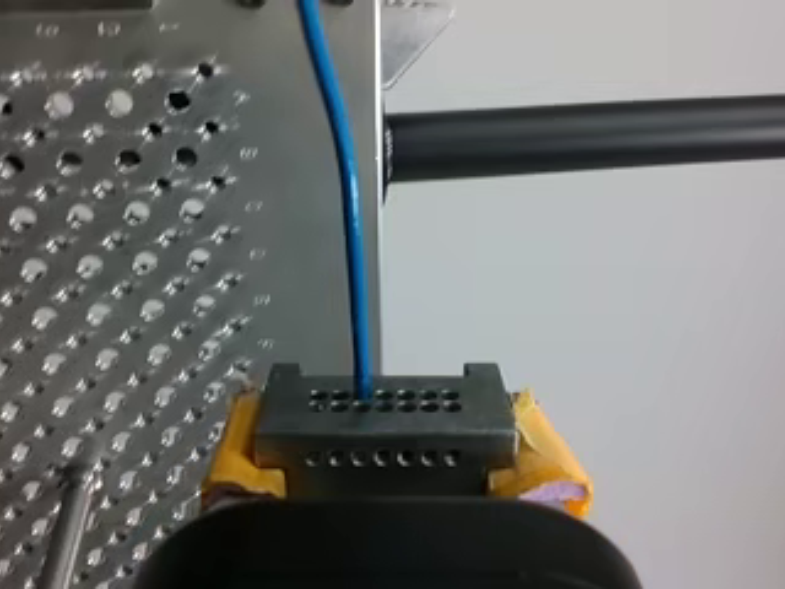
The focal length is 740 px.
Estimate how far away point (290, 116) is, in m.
0.273
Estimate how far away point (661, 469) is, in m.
1.110
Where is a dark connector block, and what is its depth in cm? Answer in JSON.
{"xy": [415, 442], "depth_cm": 11.5}
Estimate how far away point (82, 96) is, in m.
0.258
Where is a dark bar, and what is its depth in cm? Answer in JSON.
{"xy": [536, 141], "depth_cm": 32.3}
